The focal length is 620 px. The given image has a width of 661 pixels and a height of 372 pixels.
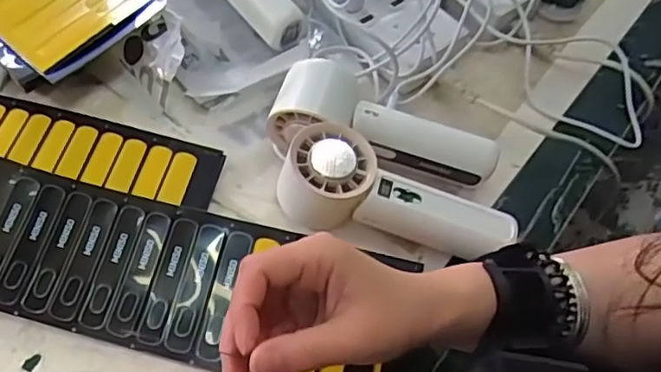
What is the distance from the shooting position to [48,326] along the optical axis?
0.362 metres

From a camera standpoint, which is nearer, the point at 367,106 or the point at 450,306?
the point at 450,306

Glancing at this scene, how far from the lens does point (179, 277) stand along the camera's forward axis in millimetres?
397

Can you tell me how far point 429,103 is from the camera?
0.526 metres

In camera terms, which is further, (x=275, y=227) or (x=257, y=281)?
(x=275, y=227)

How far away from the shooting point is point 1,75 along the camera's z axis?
45.9cm

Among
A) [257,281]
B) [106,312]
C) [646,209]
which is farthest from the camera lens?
[646,209]

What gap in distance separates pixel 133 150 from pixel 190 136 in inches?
1.76

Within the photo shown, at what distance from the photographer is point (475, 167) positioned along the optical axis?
0.461m

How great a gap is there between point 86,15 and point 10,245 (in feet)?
0.661

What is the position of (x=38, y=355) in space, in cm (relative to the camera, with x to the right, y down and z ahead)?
(-18.2, 10.6, 35.5)

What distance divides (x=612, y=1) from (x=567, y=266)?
1.284 ft

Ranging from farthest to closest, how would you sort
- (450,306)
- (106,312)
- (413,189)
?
1. (413,189)
2. (106,312)
3. (450,306)

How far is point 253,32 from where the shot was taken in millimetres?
524

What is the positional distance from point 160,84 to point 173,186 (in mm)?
84

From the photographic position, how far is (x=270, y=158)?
47.1 centimetres

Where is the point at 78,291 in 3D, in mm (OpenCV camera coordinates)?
(-166, 69, 381)

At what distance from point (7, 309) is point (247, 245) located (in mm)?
164

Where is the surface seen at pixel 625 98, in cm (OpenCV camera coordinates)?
(23.6, -7.0, 56.9)

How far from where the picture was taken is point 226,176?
1.484 ft

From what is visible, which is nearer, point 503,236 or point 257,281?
point 257,281

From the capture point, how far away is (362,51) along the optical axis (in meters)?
0.524

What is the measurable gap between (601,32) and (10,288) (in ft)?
1.976
